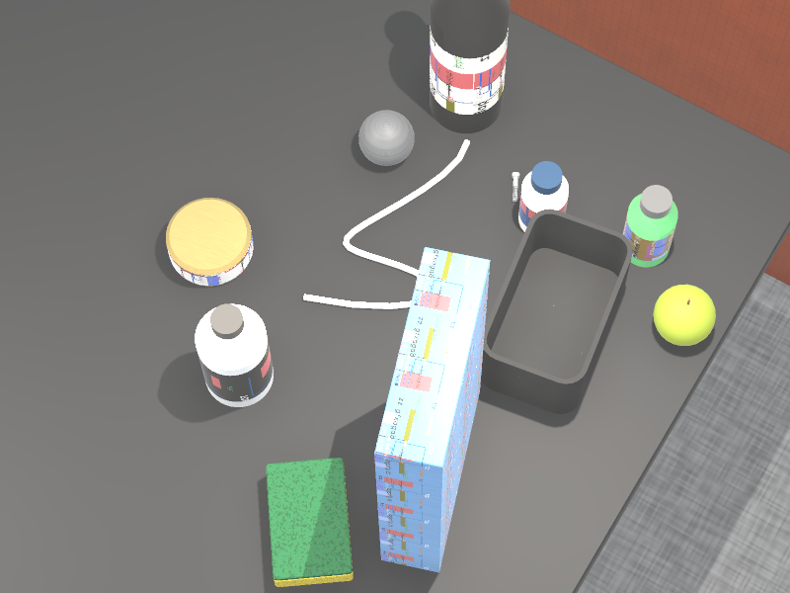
The box at [431, 408] is at a depth of 156 cm.
From the look of it, the sponge at [309, 522] is 181 cm from the camera.
Taking depth into account, the box at [431, 408] and point [370, 446] are 32 cm apart.
The estimated depth of the ball at [386, 137] from the camera is 195 cm.
